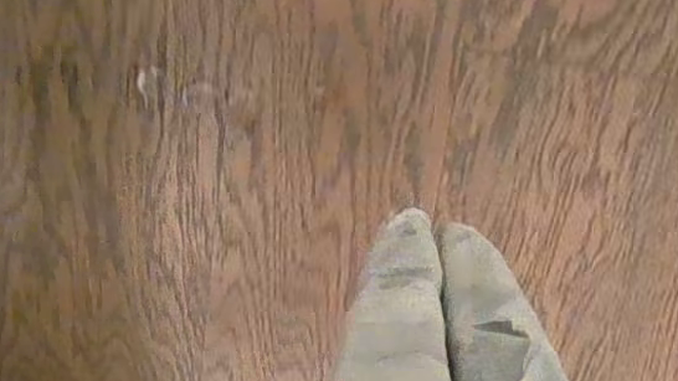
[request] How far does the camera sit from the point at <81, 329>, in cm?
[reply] It's about 52.8 cm away.
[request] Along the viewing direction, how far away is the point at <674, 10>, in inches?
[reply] That's 19.1 in.
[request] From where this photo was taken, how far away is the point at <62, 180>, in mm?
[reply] Estimated at 509 mm.
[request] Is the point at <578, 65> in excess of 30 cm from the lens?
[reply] yes
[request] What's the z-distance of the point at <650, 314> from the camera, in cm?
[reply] I'd estimate 52.3 cm.
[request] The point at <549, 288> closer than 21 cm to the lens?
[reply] no
